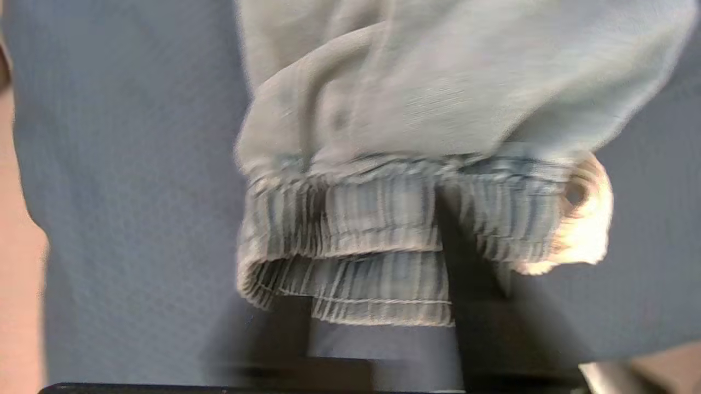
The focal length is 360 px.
What's the camera depth reading for the spot at pixel (167, 298)? Give it in meters.
0.234 metres

The spot at pixel (417, 348) — depth? Give it in meters.
0.252 metres

Length of the straight line joining the spot at pixel (417, 348) and the spot at pixel (164, 143)? Give it in meters.
0.224 metres

Please report the distance between the lens and the spot at pixel (80, 247). Give it in meters.
0.231 metres

